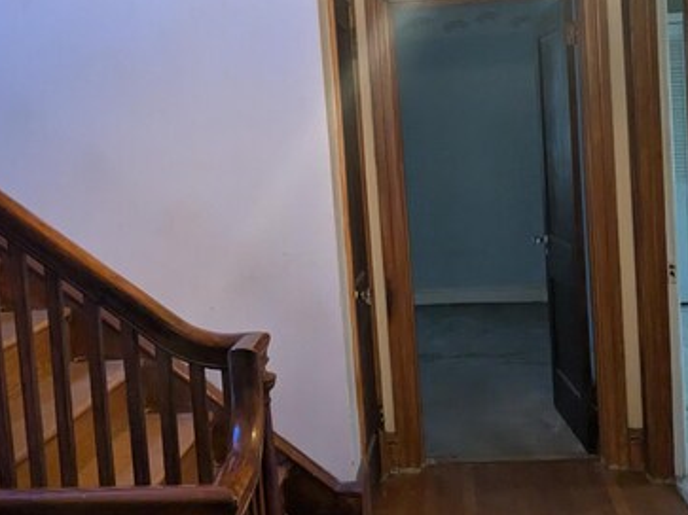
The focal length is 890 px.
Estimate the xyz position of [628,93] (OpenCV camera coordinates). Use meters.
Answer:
(1.11, -0.64, 3.50)

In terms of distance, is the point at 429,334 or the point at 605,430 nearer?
the point at 605,430

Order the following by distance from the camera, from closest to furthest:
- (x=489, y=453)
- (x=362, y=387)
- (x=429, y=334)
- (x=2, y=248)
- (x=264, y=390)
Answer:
(x=264, y=390), (x=2, y=248), (x=362, y=387), (x=489, y=453), (x=429, y=334)

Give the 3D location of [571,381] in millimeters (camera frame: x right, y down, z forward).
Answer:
(1059, 578, 4200)

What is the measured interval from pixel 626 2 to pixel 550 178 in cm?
108

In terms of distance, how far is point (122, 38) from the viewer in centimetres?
296

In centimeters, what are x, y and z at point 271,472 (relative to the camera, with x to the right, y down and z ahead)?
(-15, 46, 190)

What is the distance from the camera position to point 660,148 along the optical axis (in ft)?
11.3

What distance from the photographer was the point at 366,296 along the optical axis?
3.62m

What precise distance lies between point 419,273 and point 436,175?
0.86 metres

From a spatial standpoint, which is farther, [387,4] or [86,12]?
[387,4]

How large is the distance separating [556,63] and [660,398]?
5.00 feet

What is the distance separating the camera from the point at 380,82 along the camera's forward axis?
367cm

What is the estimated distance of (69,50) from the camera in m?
2.99

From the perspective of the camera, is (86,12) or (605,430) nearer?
(86,12)

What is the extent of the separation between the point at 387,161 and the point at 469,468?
4.53 feet

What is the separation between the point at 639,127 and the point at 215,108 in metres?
1.63

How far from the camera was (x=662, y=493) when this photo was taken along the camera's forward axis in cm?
354

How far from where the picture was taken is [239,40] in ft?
9.54

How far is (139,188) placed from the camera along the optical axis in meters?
3.05

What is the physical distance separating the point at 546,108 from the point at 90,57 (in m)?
2.29

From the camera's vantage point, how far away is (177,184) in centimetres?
302

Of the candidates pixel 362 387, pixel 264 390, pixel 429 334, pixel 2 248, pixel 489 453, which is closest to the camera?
pixel 264 390
